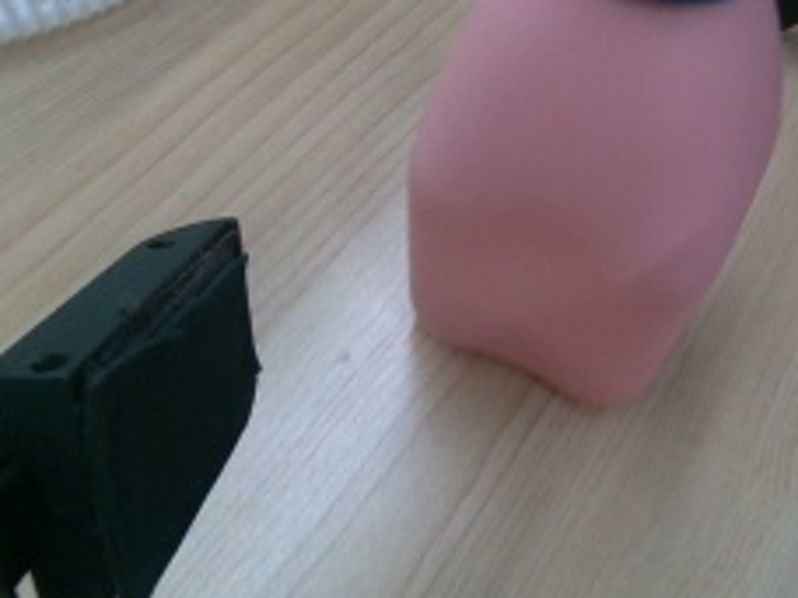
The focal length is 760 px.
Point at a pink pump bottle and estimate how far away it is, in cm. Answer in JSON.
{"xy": [603, 106], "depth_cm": 12.3}
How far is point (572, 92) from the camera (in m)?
0.12
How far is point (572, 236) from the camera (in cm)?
14.3
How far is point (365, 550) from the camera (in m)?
0.17
